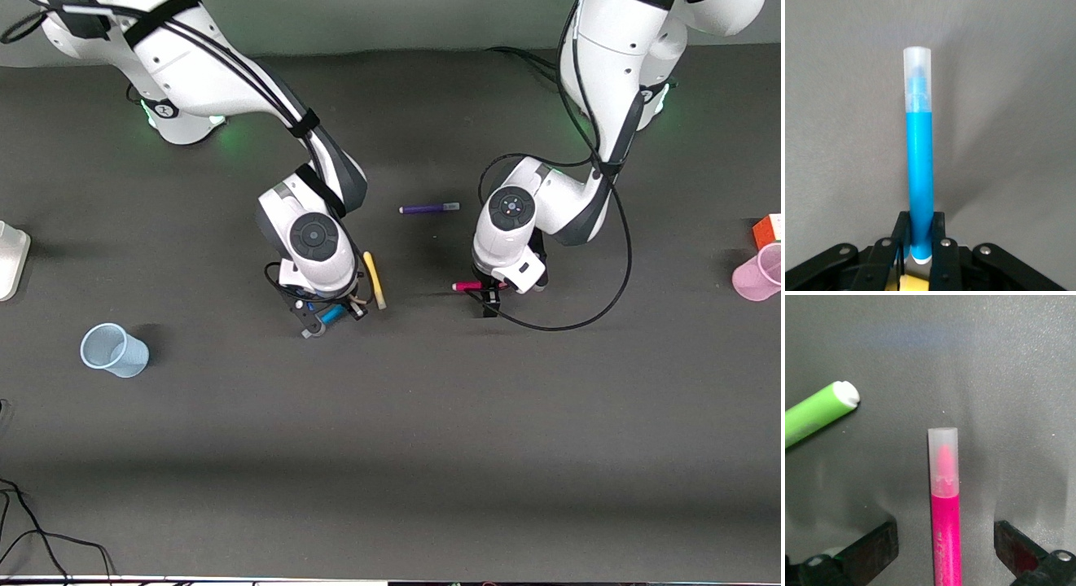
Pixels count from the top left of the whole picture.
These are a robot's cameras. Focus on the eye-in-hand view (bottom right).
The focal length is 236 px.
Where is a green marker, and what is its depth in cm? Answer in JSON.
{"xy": [804, 420], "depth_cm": 11.6}
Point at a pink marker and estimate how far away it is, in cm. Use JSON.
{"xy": [945, 514], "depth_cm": 12.6}
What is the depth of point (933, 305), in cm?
11.7
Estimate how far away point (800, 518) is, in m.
0.137
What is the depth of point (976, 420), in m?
0.126
